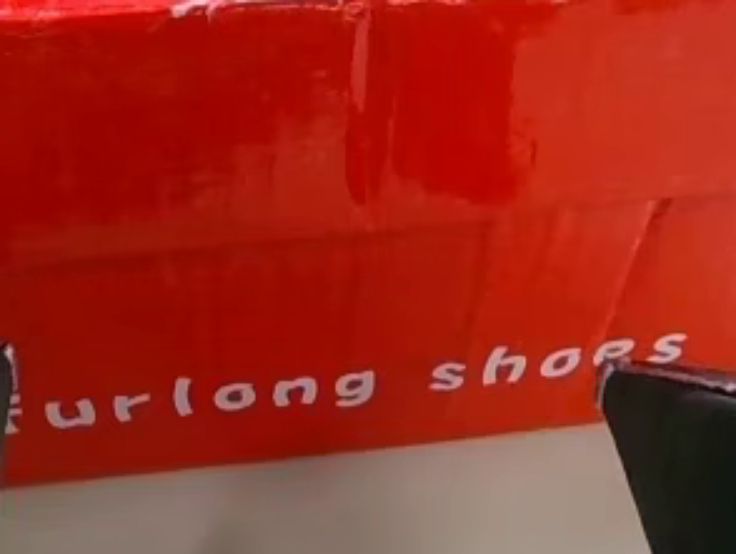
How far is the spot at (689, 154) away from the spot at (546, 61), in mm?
23mm
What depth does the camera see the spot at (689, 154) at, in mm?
113mm
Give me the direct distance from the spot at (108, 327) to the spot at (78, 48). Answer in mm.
36mm
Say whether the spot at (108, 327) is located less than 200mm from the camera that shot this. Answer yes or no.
yes
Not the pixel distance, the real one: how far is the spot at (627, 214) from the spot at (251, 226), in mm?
46mm
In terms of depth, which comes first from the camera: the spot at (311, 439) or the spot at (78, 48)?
the spot at (78, 48)
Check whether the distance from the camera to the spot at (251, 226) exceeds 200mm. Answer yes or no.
no
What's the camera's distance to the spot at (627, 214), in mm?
119mm
